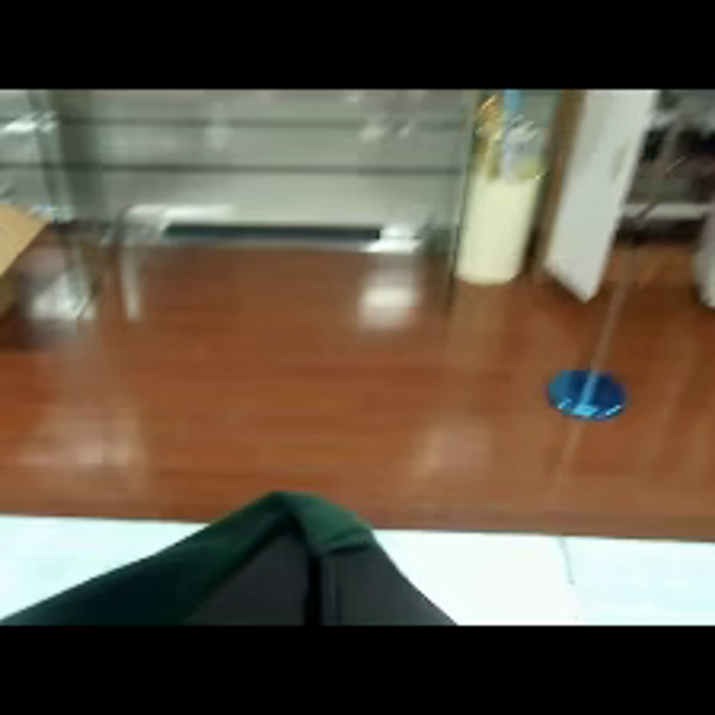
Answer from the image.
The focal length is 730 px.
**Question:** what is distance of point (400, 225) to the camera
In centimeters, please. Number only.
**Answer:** 147.7

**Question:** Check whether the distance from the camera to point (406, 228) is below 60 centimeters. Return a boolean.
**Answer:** False

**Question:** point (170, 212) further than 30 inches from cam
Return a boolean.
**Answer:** True

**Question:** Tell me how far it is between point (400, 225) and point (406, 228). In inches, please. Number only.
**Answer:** 0.6

